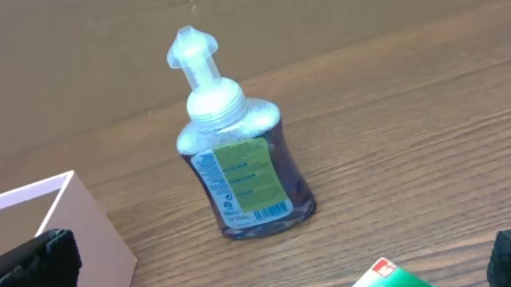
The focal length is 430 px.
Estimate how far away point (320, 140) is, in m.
0.44
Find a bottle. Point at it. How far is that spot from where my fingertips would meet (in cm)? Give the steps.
Where the fingertips would meet: pixel (276, 256), depth ≈ 9.5 cm
Bottle: pixel (232, 146), depth ≈ 31.0 cm
Forward = object depth − fingertip depth = 31.0 − 9.5 = 21.5 cm
Right of the fingertips ≈ -3.2 cm
Down from the fingertips ≈ 0.0 cm
Straight-line distance = √(forward² + right² + down²) = √(21.5² + (-3.2)² + 0.0²) = 21.7 cm
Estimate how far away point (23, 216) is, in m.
0.34
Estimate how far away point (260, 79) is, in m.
0.62
